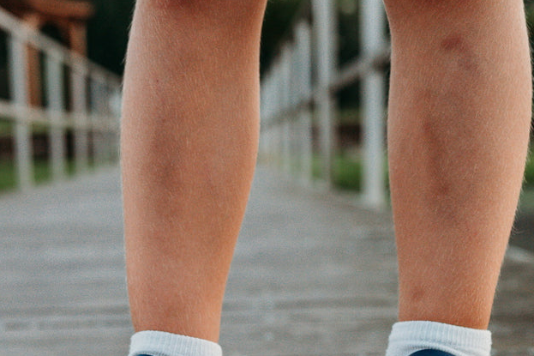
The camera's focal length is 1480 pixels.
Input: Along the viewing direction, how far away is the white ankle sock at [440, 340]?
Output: 659 mm.
